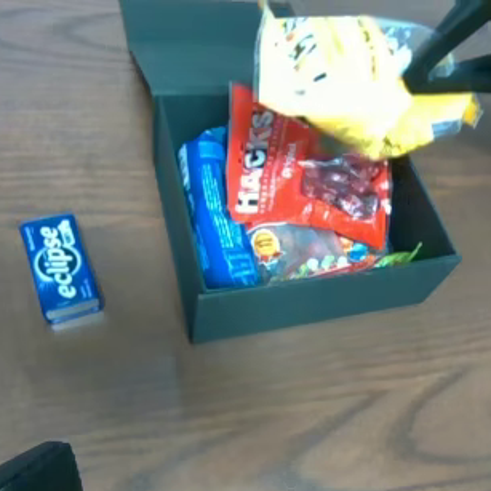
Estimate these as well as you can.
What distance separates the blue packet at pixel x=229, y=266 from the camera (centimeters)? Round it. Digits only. 38
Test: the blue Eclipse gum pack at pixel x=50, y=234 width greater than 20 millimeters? Yes.
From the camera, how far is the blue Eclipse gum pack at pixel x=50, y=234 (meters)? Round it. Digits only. 0.38
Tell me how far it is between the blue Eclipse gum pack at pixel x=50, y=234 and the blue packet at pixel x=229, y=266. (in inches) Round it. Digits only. 5
